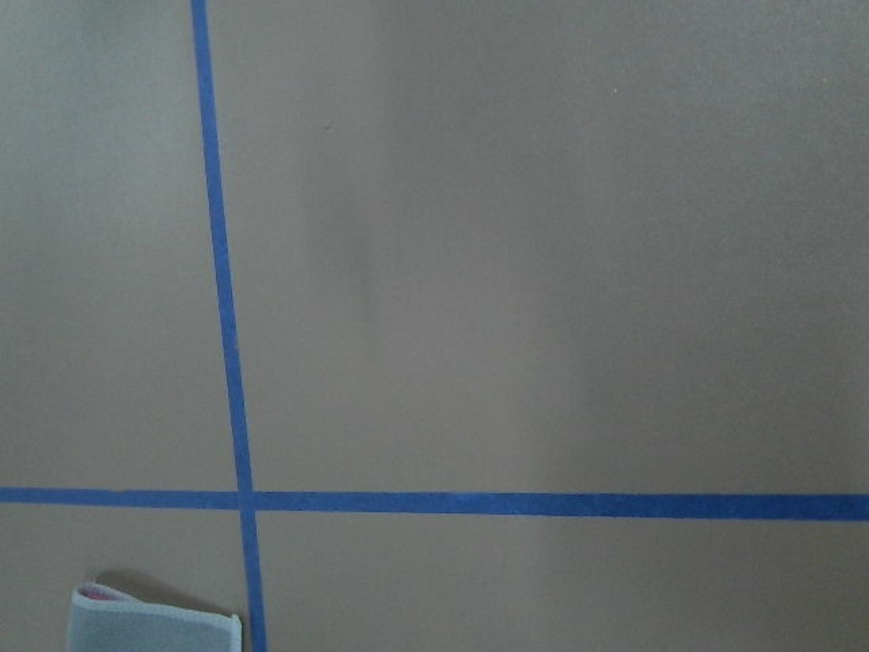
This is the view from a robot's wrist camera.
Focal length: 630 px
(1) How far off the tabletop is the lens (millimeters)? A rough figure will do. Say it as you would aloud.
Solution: Two hundred seventy millimetres
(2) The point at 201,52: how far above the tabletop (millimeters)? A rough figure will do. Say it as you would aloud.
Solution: Zero millimetres
